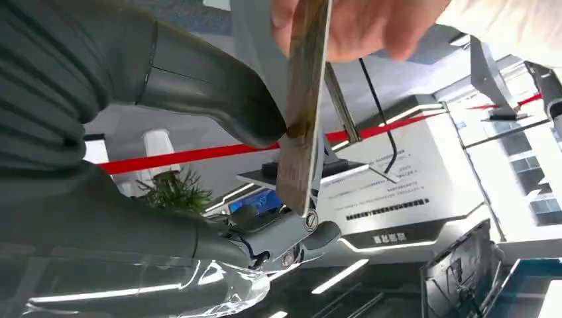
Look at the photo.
Is the spot at pixel [278, 63] out past 3 m from the camera?
Answer:
no
Please tell me the depth of the spot at pixel [460, 207] as seen from the camera.
Answer:
4.69 m
How far does the spot at pixel [445, 187] lie from the point of view of this shot?
Answer:
4.86 m
